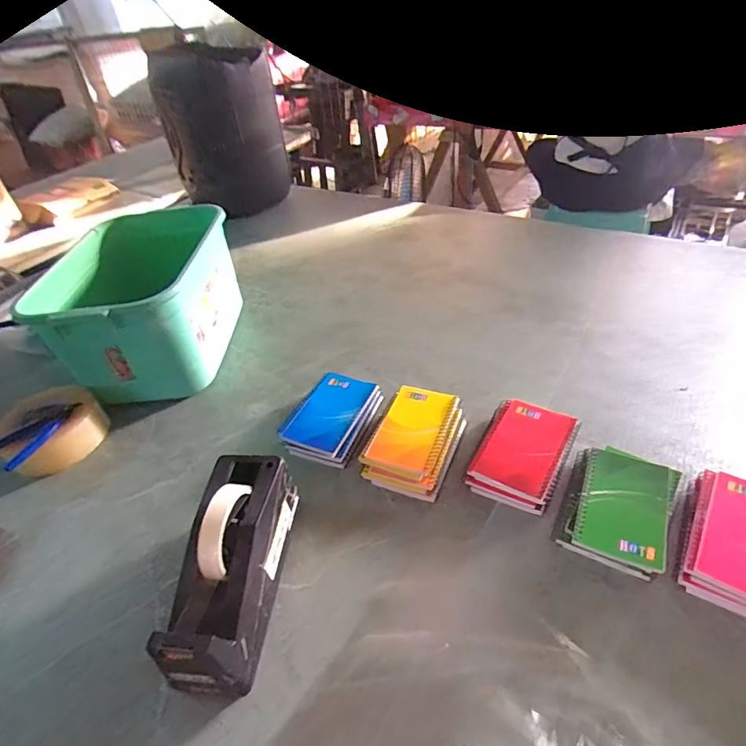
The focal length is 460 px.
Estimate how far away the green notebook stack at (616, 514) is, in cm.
49.3
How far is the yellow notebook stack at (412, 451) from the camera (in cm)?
59.1
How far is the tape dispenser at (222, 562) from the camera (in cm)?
44.9
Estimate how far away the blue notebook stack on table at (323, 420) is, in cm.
62.9
